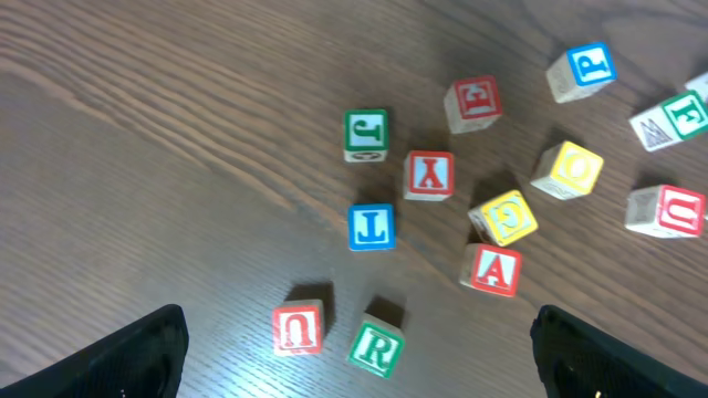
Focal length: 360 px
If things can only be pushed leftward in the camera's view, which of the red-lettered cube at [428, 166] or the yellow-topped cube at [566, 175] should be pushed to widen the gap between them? the red-lettered cube
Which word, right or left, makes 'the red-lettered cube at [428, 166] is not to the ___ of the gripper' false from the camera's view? right
